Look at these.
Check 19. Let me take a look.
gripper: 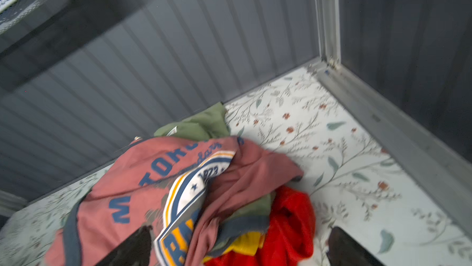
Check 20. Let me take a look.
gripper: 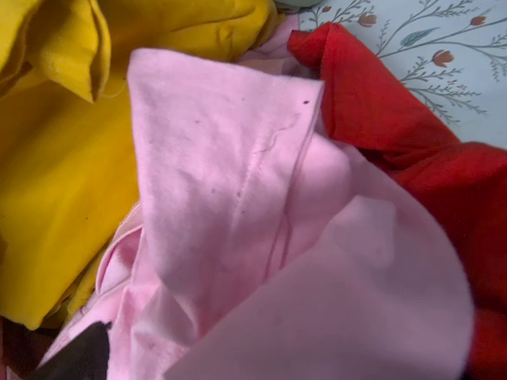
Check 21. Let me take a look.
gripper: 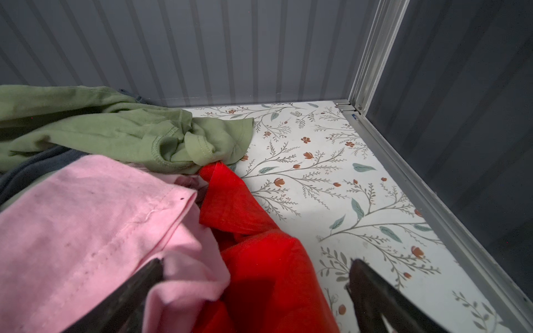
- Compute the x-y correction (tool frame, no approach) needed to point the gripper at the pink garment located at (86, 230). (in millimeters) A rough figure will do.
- Left 87mm, up 14mm.
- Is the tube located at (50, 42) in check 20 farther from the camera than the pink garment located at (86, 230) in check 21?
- Yes.
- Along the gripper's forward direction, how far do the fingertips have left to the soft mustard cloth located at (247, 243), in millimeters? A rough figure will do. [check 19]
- Approximately 76mm.
